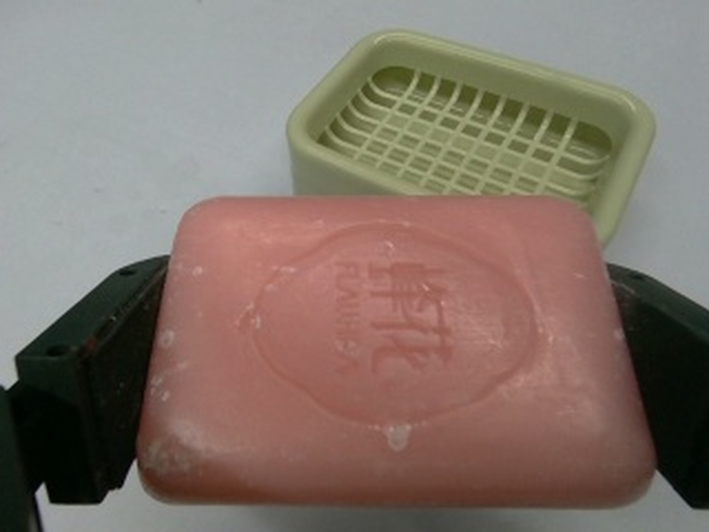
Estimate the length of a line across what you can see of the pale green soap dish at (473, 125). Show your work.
Actual size: about 12.4 cm
Opposite edges: (299, 104), (644, 159)
Size in pixels = sqrt((644 - 299)^2 + (159 - 104)^2) = 349 px
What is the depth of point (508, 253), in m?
0.080
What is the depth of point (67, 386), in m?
0.063
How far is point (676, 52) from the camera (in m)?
0.234
